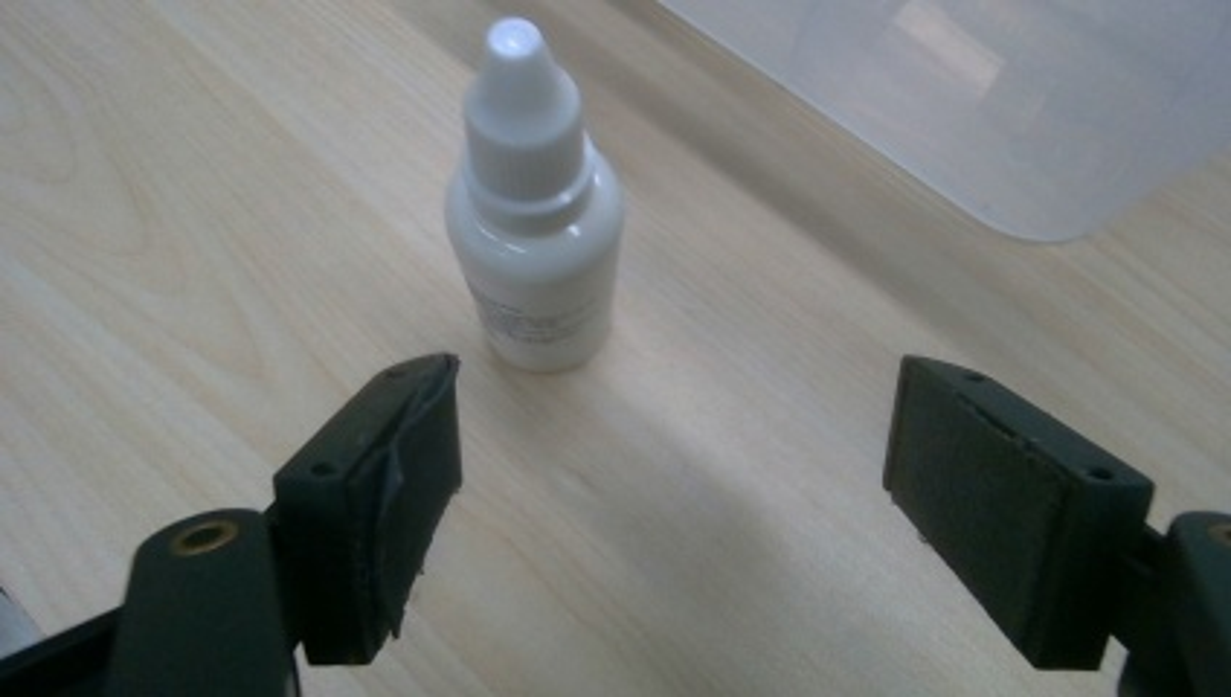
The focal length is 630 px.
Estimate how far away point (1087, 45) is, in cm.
19.3
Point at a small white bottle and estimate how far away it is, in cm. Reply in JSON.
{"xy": [535, 198], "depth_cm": 9.2}
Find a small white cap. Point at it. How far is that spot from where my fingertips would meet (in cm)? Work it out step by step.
Where the fingertips would meet: at (664, 385), depth ~ 11.2 cm
Small white cap: at (526, 158), depth ~ 8.4 cm
Forward = object depth - fingertip depth = 8.4 - 11.2 = -2.8 cm
Right of the fingertips ~ -2.1 cm
Down from the fingertips ~ -3.2 cm
Total distance = sqrt(forward**2 + right**2 + down**2) = sqrt((-2.8)**2 + (-2.1)**2 + (-3.2)**2) = 4.7 cm
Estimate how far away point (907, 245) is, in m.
0.167
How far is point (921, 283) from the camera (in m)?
0.164
